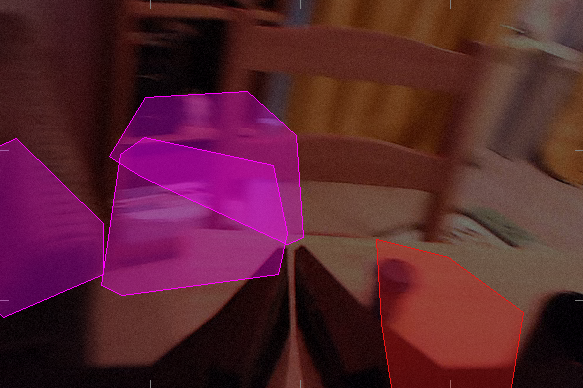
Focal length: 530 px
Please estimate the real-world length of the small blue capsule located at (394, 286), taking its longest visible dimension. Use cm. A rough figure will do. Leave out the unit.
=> 5
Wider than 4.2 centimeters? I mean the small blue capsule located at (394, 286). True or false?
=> False
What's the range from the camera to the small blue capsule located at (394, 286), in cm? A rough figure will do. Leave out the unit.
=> 39
